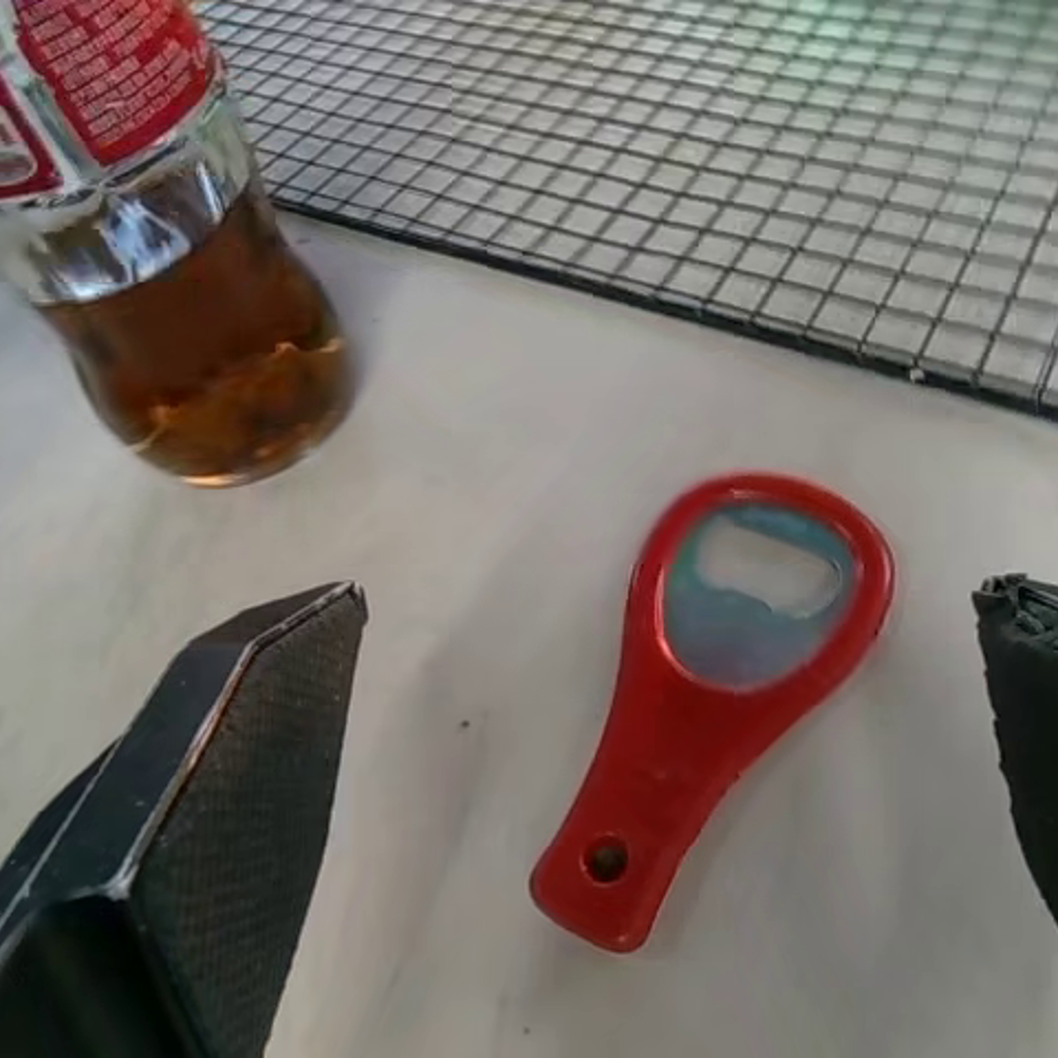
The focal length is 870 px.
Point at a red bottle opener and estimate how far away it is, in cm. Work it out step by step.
Location: (721, 671)
Opposite edges: (531, 886), (832, 495)
Span in pixels = √((832 - 531)² + (886 - 495)²) = 493 px
True span ≈ 8.5 cm
Distance = focal length · true span / span in pixels = 870 · 8.5 / 493 = 15.0 cm
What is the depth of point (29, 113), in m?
0.132
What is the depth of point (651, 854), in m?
0.129
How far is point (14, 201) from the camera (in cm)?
14.0
